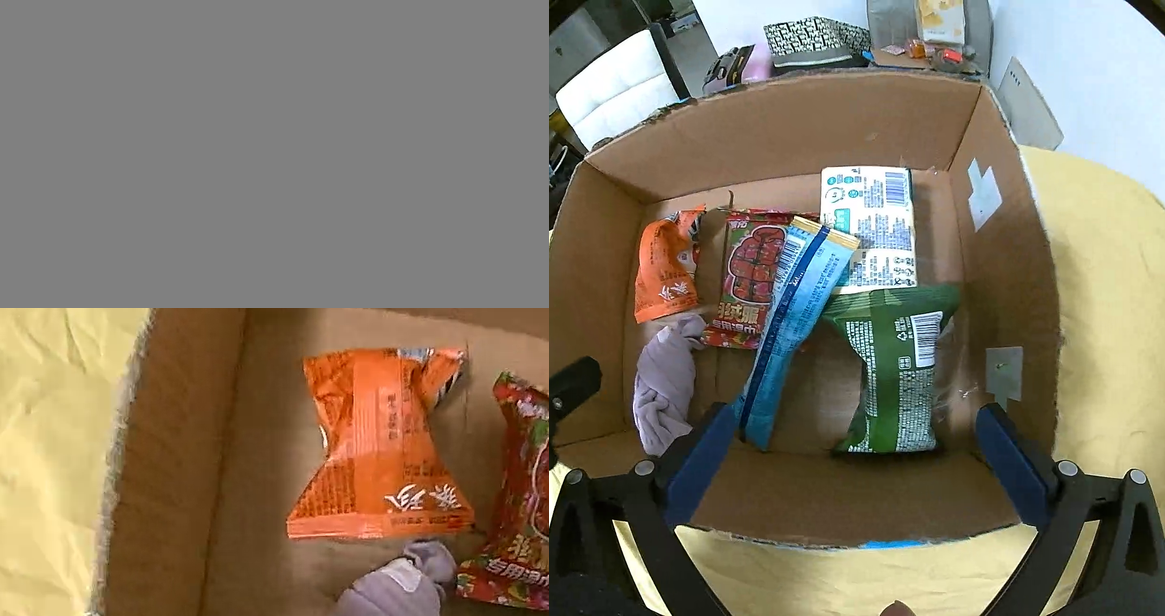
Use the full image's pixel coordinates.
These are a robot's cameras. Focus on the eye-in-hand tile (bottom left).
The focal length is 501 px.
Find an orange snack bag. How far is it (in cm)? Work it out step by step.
Location: (374, 449)
Opposite edges: (380, 349), (380, 538)
Size in the image = 538 - 349 = 189 px
Real size ~ 8.2 cm
Depth = focal length * real size / size in the image = 501 * 8.2 / 189 = 21.7 cm
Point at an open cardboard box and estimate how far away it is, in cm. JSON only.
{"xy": [195, 463], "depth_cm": 19.6}
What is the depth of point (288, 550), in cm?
23.5
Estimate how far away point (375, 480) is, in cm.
20.7
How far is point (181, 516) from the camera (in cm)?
18.6
